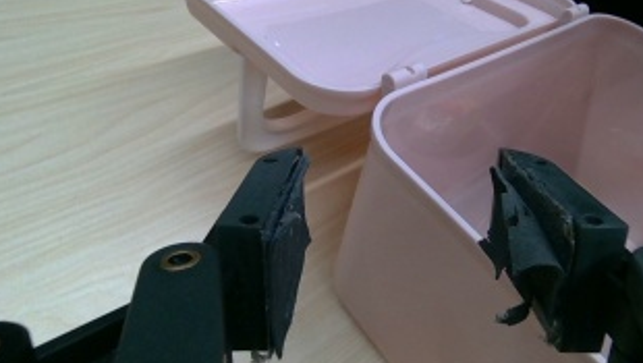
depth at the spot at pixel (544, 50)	24 centimetres.
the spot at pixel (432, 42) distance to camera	27 centimetres.
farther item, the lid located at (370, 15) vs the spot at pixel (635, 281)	The lid located at (370, 15).
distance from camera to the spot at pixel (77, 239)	26 centimetres.
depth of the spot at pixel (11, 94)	32 centimetres.
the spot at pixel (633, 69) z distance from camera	26 centimetres.
